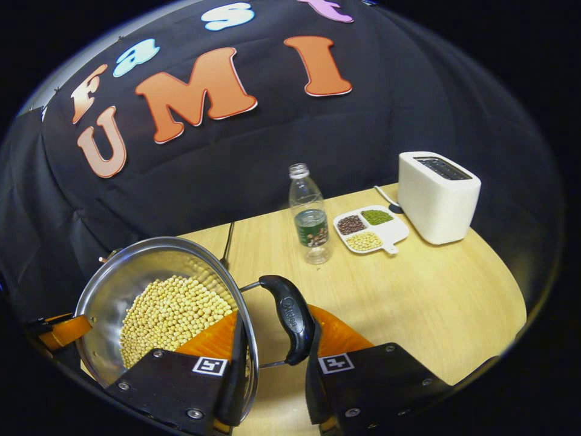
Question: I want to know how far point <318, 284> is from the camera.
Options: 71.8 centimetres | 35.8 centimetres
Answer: 35.8 centimetres

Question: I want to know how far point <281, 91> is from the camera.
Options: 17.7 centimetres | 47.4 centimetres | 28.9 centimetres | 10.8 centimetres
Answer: 47.4 centimetres

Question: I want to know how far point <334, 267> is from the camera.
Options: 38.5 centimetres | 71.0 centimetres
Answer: 38.5 centimetres

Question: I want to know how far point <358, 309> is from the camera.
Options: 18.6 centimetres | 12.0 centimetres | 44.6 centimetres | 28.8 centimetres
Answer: 28.8 centimetres

